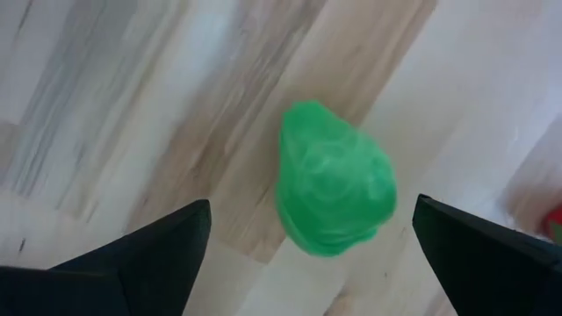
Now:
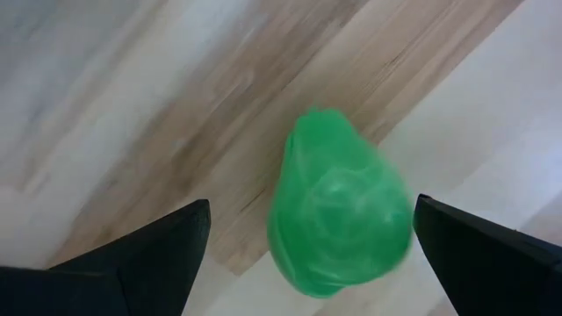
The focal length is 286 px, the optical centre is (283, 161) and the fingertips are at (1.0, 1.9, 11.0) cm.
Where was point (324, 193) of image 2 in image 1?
[311, 164]
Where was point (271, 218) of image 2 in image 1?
[278, 200]
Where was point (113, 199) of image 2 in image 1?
[148, 214]
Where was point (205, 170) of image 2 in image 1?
[219, 174]
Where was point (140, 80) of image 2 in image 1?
[155, 111]
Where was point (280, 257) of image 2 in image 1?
[292, 232]
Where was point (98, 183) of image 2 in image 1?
[134, 202]
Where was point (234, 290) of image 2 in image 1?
[264, 278]
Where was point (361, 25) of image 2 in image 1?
[321, 29]
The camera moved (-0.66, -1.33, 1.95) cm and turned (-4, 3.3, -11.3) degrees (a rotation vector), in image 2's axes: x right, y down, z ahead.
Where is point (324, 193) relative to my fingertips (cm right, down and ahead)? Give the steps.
Match in image 1: (311, 164)
Lens distortion: small
Corrected for the turn = (311, 164) rotated by (4, -3.3, 11.3) degrees = (295, 148)
Shift in y = 148 - 193 = -45 px
Pixels from centre = 148 - 161 = -13 px
Depth = (focal length * move down - pixels from centre * move ahead) / shift = (286 * (-1.33) - (-13) * 1.95) / (-45) = (-380.38 - (-25.35)) / (-45) = -355.03 / (-45) = 7.9 cm
Right of the camera = (x - centre x) * depth / focal length = (324 - 283) * 7.9 / 286 = 1.1 cm
Down from the camera = (y - centre y) * depth / focal length = (193 - 161) * 7.9 / 286 = 0.9 cm
From the fingertips = (right, down, depth) - fingertips = (1.1, 0.9, 7.9) - (1.0, 1.9, 11.0) = (0.1, -1.0, -3.1) cm
If I closed now, would that point be between the fingertips? no
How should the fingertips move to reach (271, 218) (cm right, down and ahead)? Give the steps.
Match in image 1: (278, 200)
Lens distortion: small
Corrected for the turn = (278, 200) rotated by (4, -3.3, 11.3) degrees = (256, 177)
Shift in y = 177 - 218 = -41 px
Pixels from centre = 177 - 161 = 16 px
Depth = (focal length * move down - pixels from centre * move ahead) / shift = (286 * (-1.33) - 16 * 1.95) / (-41) = (-380.38 - 31.2) / (-41) = -411.58 / (-41) = 10.0 cm
Right of the camera = (x - centre x) * depth / focal length = (271 - 283) * 10.0 / 286 = -0.4 cm
Down from the camera = (y - centre y) * depth / focal length = (218 - 161) * 10.0 / 286 = 2.0 cm
From the fingertips = (right, down, depth) - fingertips = (-0.4, 2.0, 10.0) - (1.0, 1.9, 11.0) = (-1.4, 0.1, -1.0) cm
If I closed now, would that point be between the fingertips? yes
